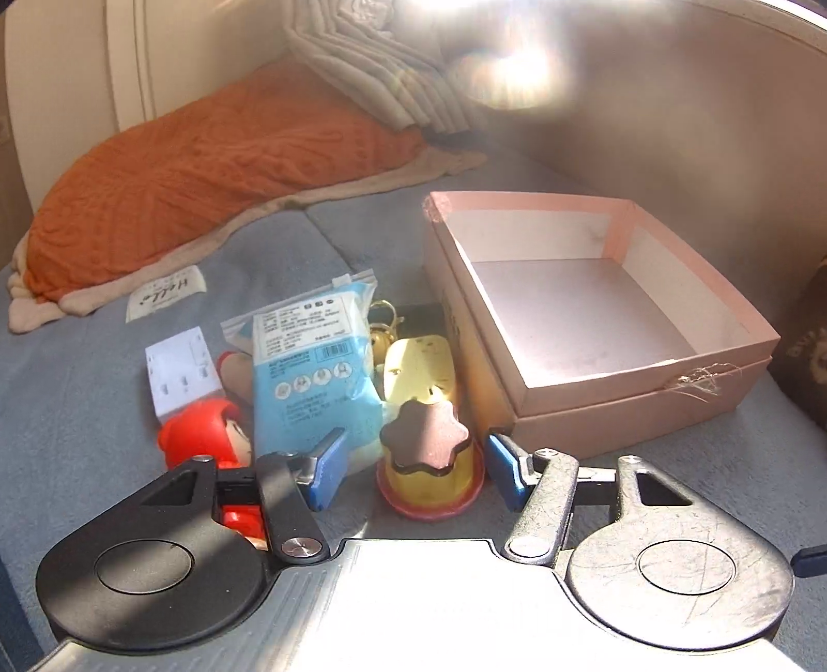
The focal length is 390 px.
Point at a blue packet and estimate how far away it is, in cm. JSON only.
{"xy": [311, 344], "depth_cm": 18.7}
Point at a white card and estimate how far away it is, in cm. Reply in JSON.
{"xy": [162, 292], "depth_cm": 31.9}
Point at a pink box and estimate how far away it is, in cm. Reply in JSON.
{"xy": [595, 337], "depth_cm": 25.7}
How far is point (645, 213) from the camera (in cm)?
28.5
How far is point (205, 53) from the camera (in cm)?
48.3
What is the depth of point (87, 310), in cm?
30.1
